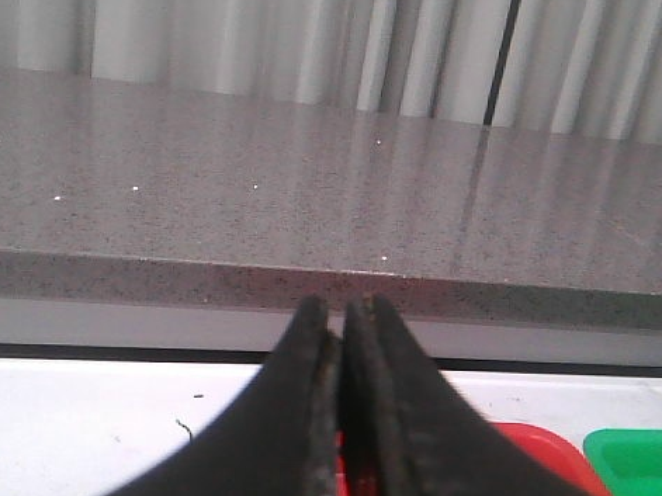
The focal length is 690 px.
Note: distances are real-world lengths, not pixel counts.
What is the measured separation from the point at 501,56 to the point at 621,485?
2.702 feet

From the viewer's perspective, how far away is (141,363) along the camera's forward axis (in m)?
0.596

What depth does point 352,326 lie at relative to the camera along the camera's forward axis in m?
0.114

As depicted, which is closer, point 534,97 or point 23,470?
point 23,470

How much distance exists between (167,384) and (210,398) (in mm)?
38

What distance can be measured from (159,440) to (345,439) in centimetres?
43.9

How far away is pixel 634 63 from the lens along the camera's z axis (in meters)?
1.193

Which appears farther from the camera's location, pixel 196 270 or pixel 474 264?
pixel 474 264

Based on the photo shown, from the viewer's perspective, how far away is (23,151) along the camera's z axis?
74.0 centimetres

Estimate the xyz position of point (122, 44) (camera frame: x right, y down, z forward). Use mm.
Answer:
(-319, -312, 1047)

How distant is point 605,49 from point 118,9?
822 millimetres

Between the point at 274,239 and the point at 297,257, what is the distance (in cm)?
4.0

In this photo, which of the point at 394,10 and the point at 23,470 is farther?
the point at 394,10

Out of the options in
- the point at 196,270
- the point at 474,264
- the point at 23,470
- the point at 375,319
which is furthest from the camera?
the point at 474,264

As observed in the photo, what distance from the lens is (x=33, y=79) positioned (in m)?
1.023

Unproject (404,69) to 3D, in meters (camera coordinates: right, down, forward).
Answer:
(0.124, -0.303, 1.148)

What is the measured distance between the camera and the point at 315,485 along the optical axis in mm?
69

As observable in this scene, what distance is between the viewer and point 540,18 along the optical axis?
1.143 meters

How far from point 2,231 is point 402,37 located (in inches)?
29.67

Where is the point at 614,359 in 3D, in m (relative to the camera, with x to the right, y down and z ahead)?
(0.273, 0.106, 0.672)

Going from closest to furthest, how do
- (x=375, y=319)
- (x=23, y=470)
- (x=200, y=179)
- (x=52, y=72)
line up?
(x=375, y=319)
(x=23, y=470)
(x=200, y=179)
(x=52, y=72)

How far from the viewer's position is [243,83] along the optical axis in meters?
1.101

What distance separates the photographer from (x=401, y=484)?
7.5 cm
